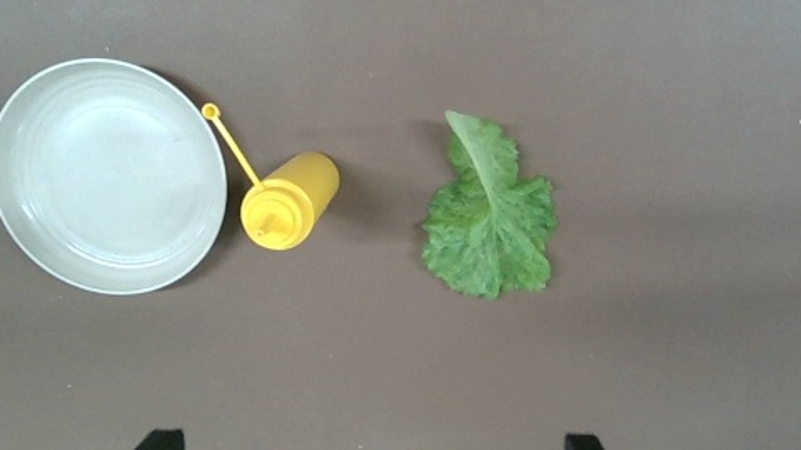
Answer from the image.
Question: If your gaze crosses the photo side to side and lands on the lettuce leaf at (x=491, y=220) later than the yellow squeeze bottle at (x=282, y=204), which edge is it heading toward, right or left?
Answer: right

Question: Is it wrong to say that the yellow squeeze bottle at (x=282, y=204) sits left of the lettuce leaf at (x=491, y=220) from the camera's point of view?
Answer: no

